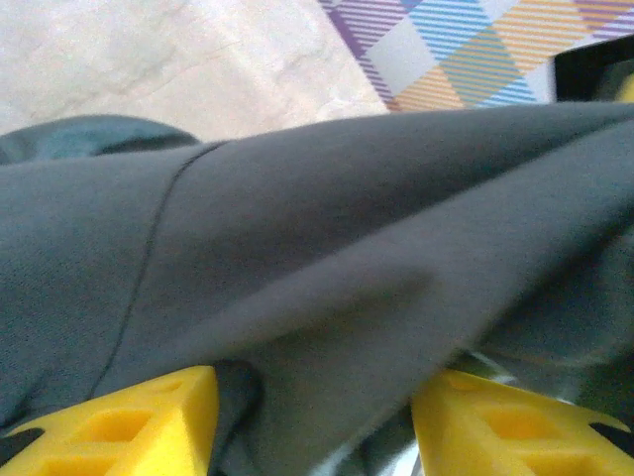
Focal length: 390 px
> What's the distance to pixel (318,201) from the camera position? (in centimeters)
Roughly 8.4 cm.
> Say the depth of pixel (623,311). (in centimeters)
6.2 cm, roughly.
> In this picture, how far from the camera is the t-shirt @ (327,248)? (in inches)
Approximately 3.4 in.
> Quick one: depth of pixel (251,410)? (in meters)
Somewhere near 0.093 m.
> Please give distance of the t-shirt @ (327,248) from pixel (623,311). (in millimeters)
Estimated: 54 mm.
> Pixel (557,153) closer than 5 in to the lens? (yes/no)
yes
